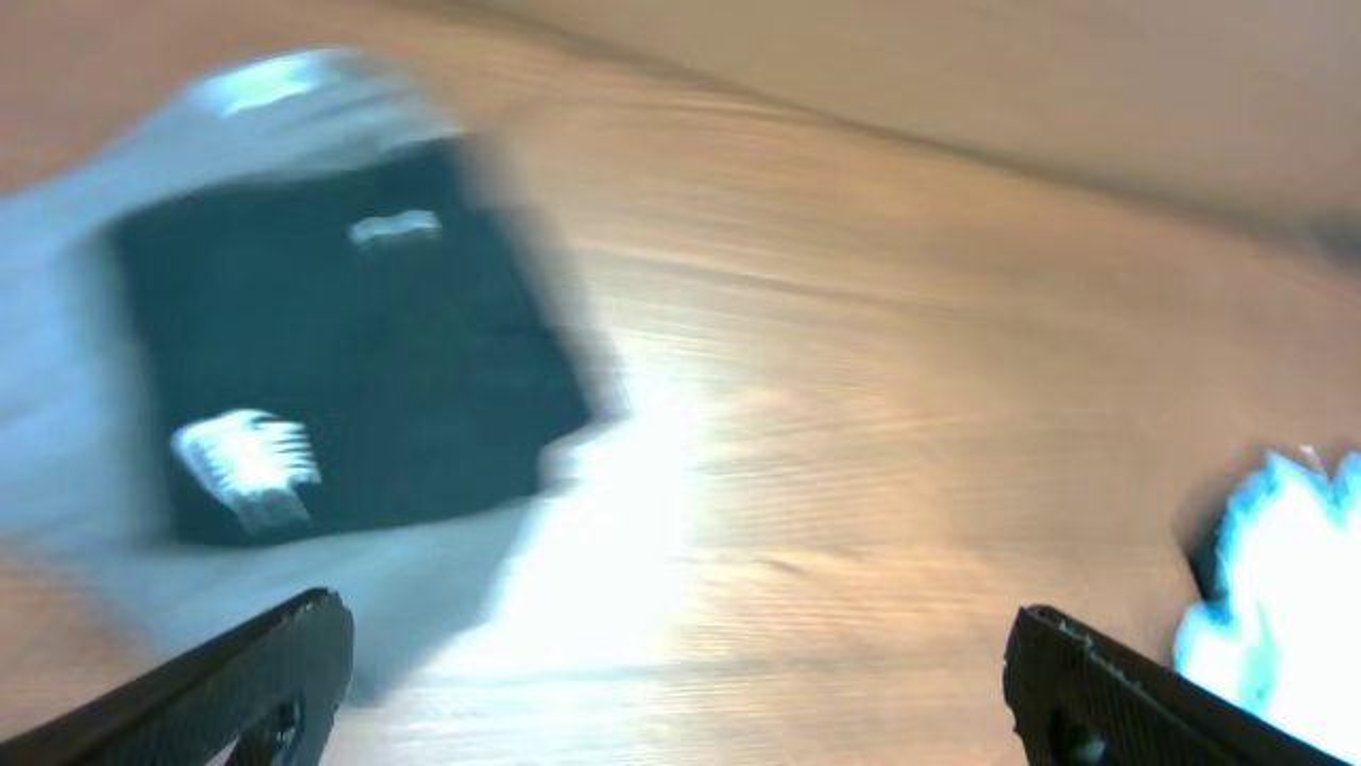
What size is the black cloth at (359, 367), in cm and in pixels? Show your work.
Real span ≈ 15.6 cm
Endpoints: (320, 178), (392, 524)
Span in pixels = √((392 - 320)² + (524 - 178)²) = 353 px
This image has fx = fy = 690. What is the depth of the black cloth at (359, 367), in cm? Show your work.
Depth = focal length · real span / span in pixels = 690 · 15.6 / 353 = 30.5 cm
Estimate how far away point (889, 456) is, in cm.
55.9
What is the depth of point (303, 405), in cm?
28.8
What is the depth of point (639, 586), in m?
0.460
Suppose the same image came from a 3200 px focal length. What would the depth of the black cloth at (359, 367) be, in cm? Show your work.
Depth = focal length · real span / span in pixels = 3200 · 15.6 / 353 = 141.4 cm
